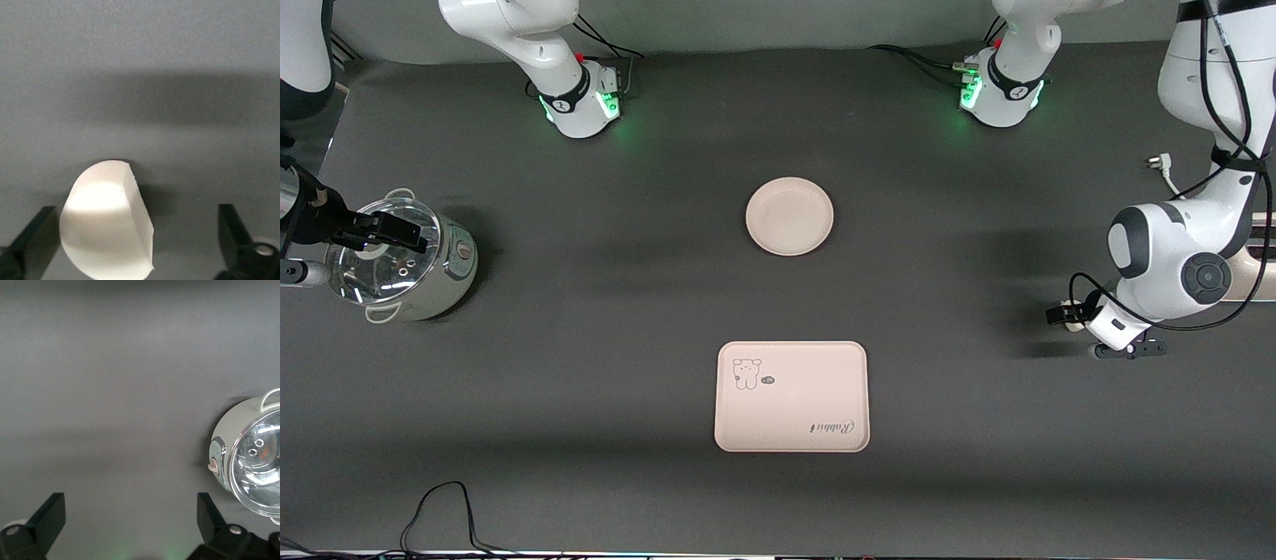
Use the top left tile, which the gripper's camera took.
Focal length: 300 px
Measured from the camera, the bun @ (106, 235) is 5.8 inches away.
